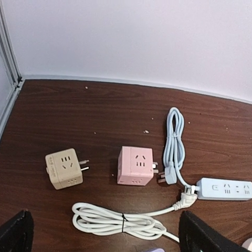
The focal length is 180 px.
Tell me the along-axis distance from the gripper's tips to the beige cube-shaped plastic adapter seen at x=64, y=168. The beige cube-shaped plastic adapter seen at x=64, y=168 is 7.2 in ahead.
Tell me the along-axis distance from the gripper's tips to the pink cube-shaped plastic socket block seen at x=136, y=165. The pink cube-shaped plastic socket block seen at x=136, y=165 is 7.7 in ahead.
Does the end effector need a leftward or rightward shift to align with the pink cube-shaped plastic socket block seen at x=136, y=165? Right, judging by the image.
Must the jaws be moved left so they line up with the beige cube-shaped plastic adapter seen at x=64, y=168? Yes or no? Yes.
